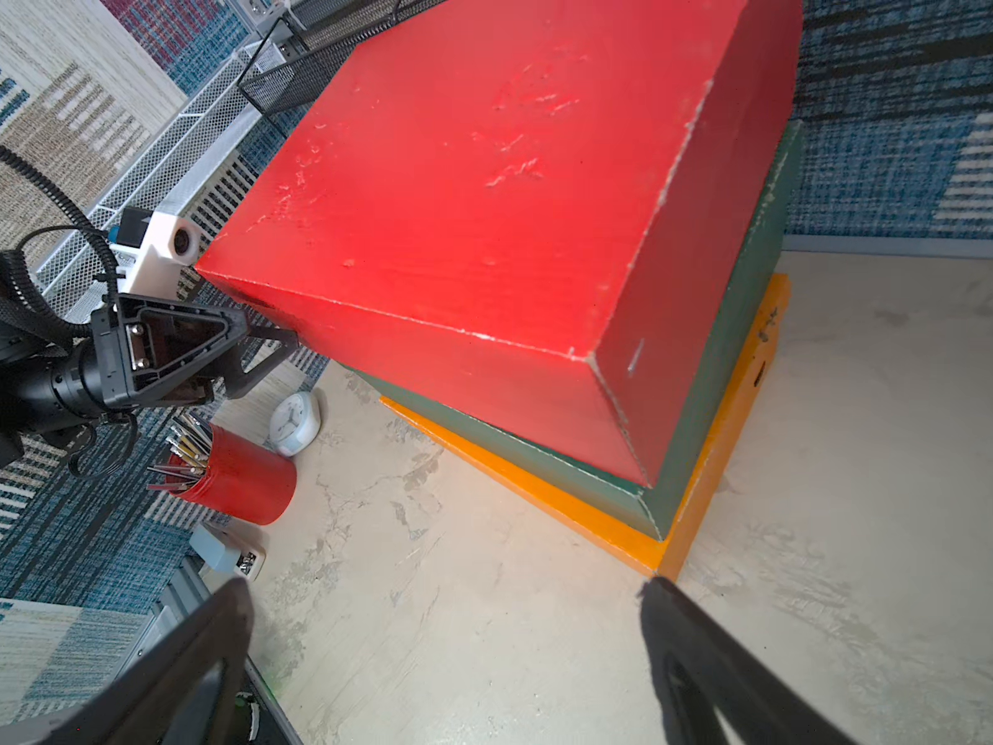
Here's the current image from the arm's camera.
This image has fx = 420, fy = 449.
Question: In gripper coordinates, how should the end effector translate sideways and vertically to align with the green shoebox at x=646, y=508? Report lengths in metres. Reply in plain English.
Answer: To center the green shoebox at x=646, y=508 on the tool axis, the gripper moves 0.109 m right and 0.080 m down.

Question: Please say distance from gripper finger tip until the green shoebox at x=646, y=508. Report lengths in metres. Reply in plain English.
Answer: Right now, the green shoebox at x=646, y=508 is 0.176 m from the gripper tips.

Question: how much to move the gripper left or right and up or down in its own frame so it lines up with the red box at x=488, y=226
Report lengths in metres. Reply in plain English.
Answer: The in-plane displacement from the gripper axis to the red box at x=488, y=226 amounts to 0.015 m right and 0.061 m up.

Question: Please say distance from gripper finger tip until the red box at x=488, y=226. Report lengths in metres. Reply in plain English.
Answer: Right now, the red box at x=488, y=226 is 0.128 m from the gripper tips.

